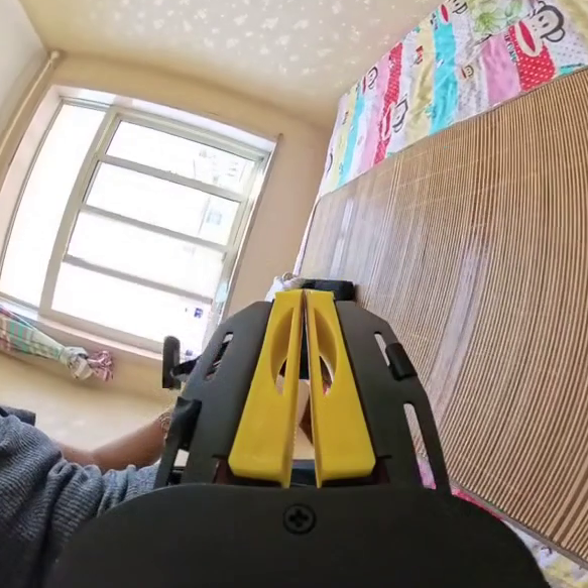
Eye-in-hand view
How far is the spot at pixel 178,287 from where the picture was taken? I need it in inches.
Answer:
84.6 in
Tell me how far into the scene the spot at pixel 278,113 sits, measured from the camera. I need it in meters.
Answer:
2.073 m
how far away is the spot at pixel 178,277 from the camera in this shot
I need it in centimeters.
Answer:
214.9 cm
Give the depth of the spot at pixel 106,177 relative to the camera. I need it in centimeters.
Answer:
196.2 cm
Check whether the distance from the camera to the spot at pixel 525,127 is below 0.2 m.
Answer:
no
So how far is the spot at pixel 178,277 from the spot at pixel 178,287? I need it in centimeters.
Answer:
8.0 cm
